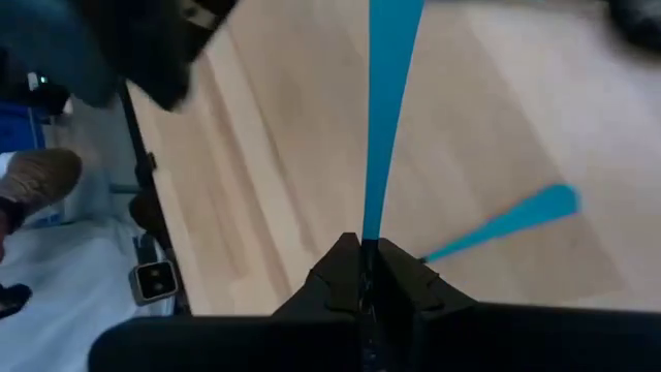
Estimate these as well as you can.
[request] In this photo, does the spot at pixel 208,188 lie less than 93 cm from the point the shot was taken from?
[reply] yes
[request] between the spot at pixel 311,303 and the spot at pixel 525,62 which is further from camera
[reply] the spot at pixel 525,62
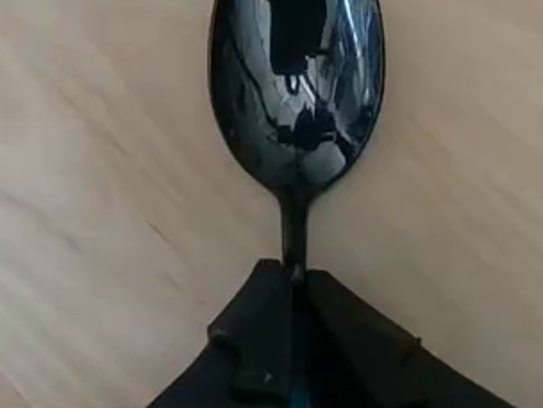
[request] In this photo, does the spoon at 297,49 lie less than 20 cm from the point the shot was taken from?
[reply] yes
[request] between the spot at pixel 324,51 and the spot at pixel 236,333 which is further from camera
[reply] the spot at pixel 324,51
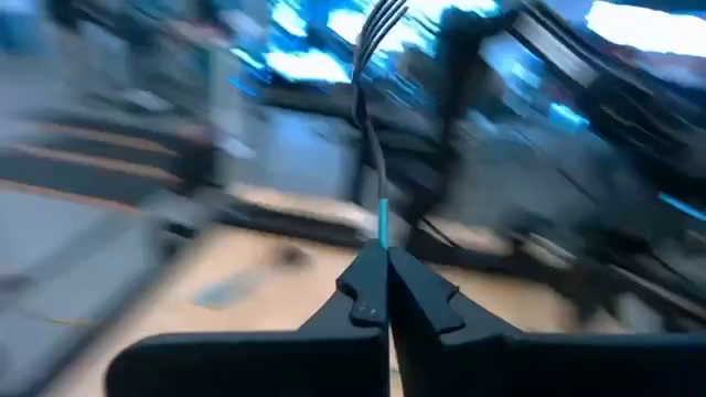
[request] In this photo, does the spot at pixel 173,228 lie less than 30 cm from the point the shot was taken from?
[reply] no
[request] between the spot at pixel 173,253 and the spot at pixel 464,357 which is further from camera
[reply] the spot at pixel 173,253
